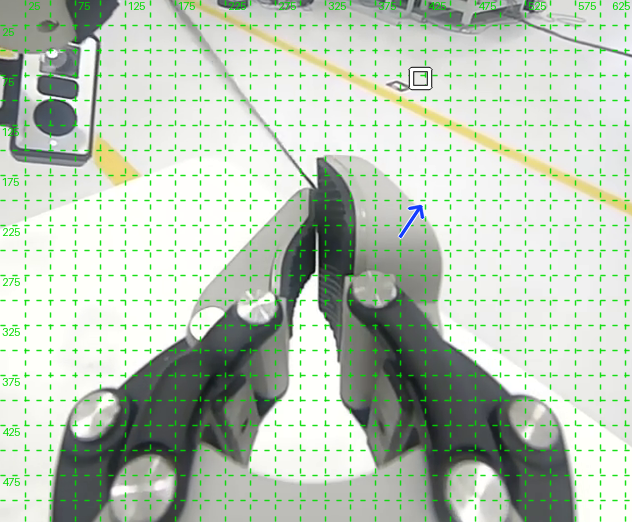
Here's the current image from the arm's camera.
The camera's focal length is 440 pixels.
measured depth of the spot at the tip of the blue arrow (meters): 1.7
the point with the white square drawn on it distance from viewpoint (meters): 2.5
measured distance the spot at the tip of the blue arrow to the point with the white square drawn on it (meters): 1.3
